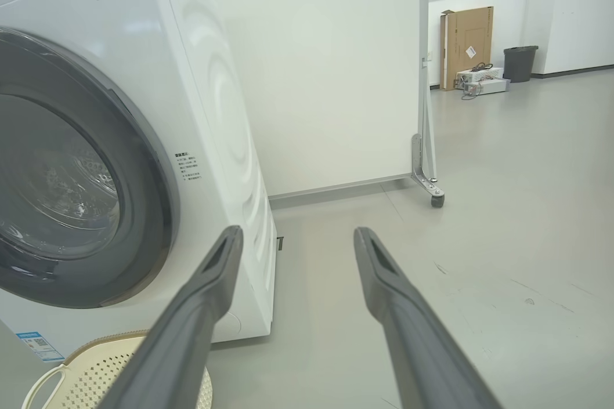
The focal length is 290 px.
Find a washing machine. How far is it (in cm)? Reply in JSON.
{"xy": [90, 172], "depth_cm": 45.9}
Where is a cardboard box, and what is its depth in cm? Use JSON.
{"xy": [466, 26], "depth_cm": 240.7}
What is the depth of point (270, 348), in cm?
61.2
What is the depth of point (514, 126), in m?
1.51
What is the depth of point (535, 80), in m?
2.32
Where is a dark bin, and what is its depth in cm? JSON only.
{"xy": [517, 55], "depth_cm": 229.2}
